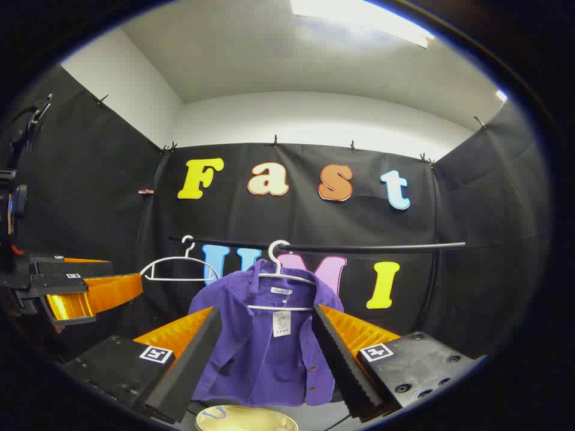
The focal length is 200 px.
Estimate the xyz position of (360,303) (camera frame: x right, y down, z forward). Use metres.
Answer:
(0.387, 0.501, 0.836)

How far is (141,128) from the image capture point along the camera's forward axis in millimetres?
1347

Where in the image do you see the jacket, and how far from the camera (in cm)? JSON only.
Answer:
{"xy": [259, 359], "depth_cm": 36.9}

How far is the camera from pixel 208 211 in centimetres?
100.3

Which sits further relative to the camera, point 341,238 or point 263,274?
point 341,238

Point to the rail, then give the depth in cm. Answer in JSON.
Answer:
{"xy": [378, 247], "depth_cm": 34.7}

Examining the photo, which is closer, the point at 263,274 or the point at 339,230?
the point at 263,274

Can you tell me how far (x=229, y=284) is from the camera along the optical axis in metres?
0.377

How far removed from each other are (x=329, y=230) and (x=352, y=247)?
1.952ft

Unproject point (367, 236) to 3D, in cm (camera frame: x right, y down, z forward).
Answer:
(42.3, 12.3, 94.8)

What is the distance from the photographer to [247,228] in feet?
3.194

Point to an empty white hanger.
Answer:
[178,270]

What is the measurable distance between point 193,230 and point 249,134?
121.2 cm

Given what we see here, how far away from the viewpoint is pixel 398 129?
1.511 m

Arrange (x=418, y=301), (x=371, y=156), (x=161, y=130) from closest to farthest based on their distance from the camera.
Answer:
(x=418, y=301) → (x=371, y=156) → (x=161, y=130)

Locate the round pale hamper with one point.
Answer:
[245, 419]

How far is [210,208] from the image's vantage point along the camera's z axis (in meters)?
1.007

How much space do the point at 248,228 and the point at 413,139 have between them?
1799 millimetres

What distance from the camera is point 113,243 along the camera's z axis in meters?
0.724

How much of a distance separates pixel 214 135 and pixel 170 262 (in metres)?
1.487

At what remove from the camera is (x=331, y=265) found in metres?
0.908
